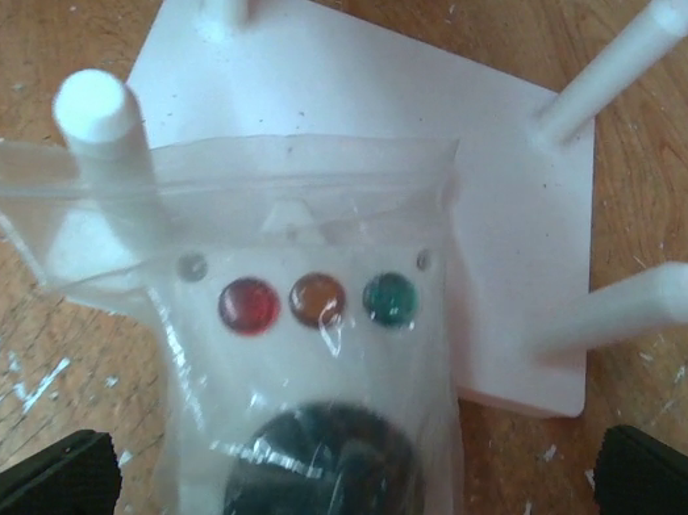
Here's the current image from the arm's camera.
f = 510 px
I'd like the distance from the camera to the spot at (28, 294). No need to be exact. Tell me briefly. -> Around 14 centimeters.
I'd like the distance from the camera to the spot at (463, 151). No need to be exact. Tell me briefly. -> Around 17 centimeters.
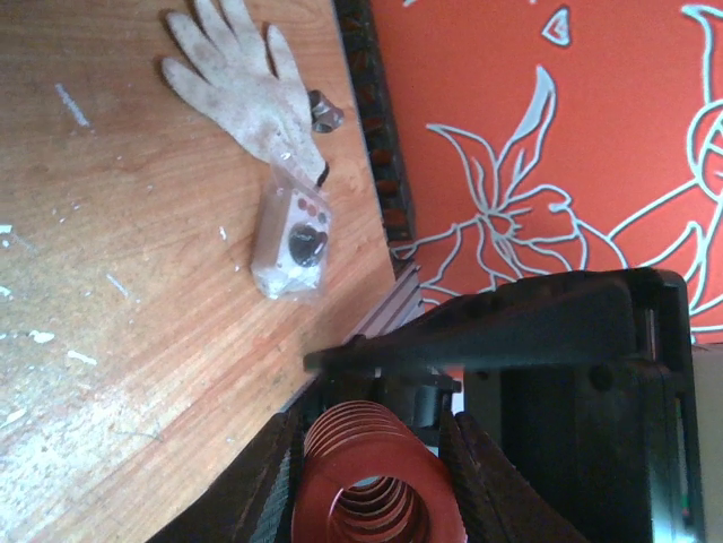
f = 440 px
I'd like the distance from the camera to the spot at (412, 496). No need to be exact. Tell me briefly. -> Around 9 centimeters.
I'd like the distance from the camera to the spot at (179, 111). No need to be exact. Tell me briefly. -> Around 35 centimeters.
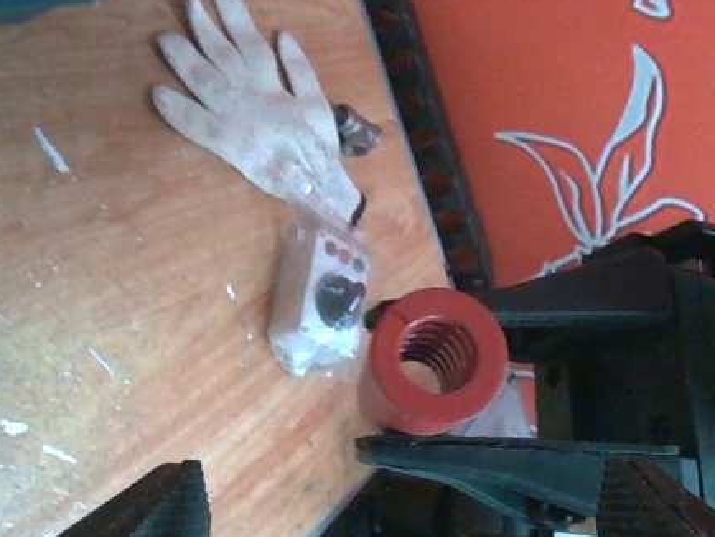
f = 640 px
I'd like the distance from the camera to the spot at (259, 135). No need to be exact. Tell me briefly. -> Around 48 centimeters.
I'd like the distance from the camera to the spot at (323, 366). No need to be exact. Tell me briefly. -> Around 47 centimeters.
